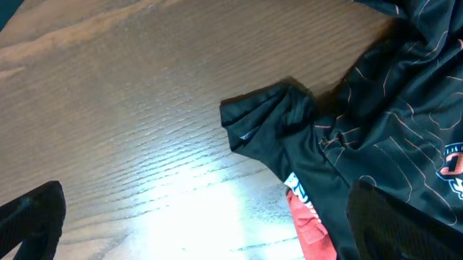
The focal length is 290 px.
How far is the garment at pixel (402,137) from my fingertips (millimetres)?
191
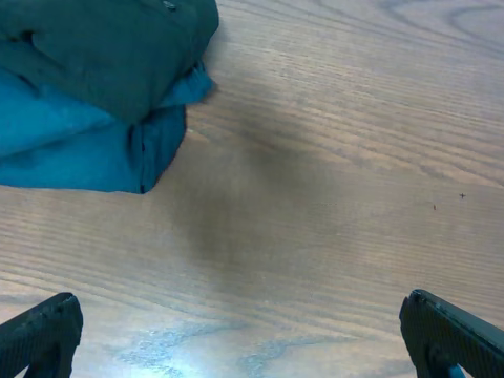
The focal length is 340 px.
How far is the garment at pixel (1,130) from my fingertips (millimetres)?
287
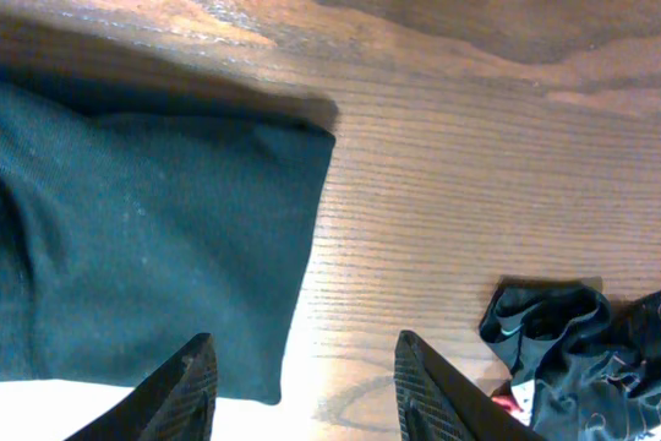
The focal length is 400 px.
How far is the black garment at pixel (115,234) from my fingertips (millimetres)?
125
